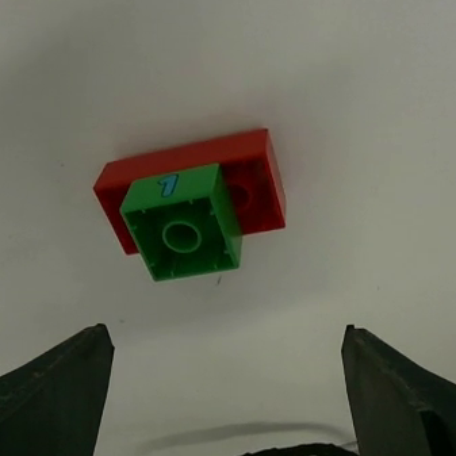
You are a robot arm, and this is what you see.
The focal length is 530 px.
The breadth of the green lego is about 3 centimetres.
